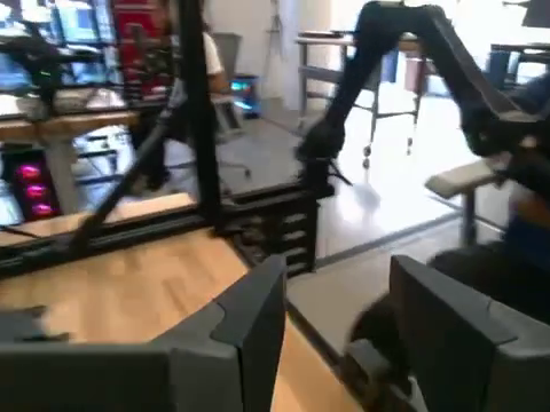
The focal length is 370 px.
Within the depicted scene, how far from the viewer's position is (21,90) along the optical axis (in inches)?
96.71

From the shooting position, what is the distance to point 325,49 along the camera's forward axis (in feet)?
13.268

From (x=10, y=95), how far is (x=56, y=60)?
57.8 centimetres

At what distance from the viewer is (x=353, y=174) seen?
334.6 centimetres

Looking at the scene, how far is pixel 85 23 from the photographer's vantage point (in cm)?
321.0

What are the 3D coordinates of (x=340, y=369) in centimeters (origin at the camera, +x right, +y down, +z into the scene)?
(7.1, 17.4, 38.8)

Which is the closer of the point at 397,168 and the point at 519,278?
the point at 519,278

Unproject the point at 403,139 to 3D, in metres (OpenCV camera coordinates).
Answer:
(1.439, -0.746, 4.018)

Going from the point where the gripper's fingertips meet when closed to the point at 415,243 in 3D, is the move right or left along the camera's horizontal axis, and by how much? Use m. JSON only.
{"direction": "right", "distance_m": 0.861}

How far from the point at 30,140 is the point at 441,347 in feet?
7.509

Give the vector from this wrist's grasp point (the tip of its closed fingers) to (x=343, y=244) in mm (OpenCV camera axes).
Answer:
(407, 218, 2170)

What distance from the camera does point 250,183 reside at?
2.894 meters

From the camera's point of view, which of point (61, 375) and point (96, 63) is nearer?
point (61, 375)

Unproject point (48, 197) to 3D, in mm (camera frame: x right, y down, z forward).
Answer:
(-1241, -47, 2162)

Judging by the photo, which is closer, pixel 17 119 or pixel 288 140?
pixel 17 119

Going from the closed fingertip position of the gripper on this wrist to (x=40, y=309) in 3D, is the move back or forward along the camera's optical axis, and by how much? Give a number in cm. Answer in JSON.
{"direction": "forward", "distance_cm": 41.2}

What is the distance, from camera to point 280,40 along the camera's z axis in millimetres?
4888

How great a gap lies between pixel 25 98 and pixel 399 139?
3.319m

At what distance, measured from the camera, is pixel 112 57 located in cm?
260.5

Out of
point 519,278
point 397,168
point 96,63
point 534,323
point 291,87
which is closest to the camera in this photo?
point 534,323

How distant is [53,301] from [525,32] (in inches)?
184.54

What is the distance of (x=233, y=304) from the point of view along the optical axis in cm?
7.3

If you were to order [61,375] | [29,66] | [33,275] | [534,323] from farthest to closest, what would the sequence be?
[29,66], [33,275], [534,323], [61,375]

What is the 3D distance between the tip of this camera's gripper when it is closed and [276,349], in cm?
3.2

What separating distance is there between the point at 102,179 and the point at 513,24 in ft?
13.835

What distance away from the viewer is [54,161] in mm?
2089

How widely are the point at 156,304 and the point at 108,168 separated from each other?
9.468 feet
